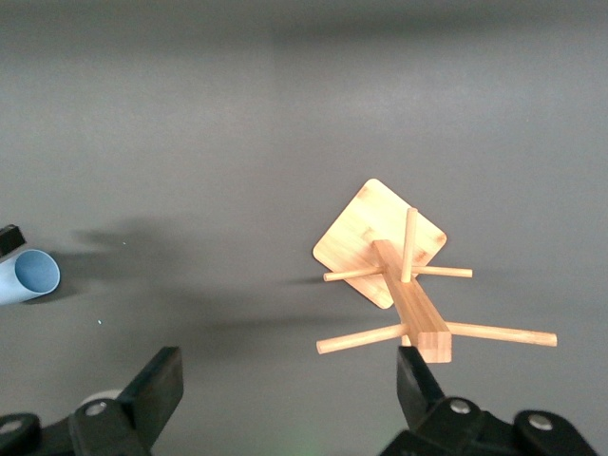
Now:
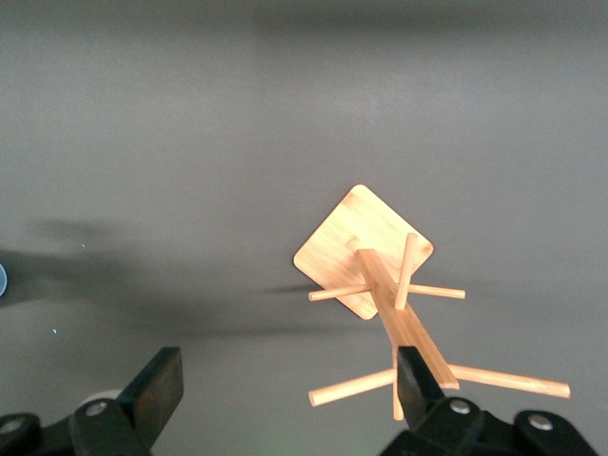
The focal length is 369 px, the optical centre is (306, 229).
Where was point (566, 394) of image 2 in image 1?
[554, 342]
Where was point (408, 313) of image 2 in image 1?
[413, 284]
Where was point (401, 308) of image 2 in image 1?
[407, 281]
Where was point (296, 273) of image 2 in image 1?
[316, 264]
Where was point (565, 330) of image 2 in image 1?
[588, 318]
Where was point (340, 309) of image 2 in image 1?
[359, 299]
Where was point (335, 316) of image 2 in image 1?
[354, 306]
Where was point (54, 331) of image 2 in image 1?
[99, 322]
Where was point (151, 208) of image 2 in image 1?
[183, 207]
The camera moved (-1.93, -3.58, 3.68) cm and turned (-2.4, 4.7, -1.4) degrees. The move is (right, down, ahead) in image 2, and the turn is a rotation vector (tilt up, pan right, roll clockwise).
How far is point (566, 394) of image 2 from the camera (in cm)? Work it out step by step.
Match in image 1: (554, 342)
Lens distortion: small
With the camera's turn undone = (554, 342) rotated by (2.4, -4.7, 1.4) degrees = (507, 326)
Shift in y = 326 - 394 = -68 px
Pixels from centre = 326 - 229 = 97 px
Depth = (focal length · move down - pixels from centre · move ahead) / shift = (369 · (-3.58) - 97 · 3.68) / (-68) = (-1321.02 - 356.96) / (-68) = -1677.98 / (-68) = 24.7 cm
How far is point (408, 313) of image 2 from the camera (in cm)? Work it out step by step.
Match in image 1: (413, 284)
Lens distortion: small
With the camera's turn undone = (413, 284) rotated by (2.4, -4.7, 1.4) degrees = (379, 270)
Shift in y = 270 - 313 = -43 px
Pixels from centre = 270 - 229 = 41 px
Depth = (focal length · move down - pixels from centre · move ahead) / shift = (369 · (-3.58) - 41 · 3.68) / (-43) = (-1321.02 - 150.88) / (-43) = -1471.9 / (-43) = 34.2 cm
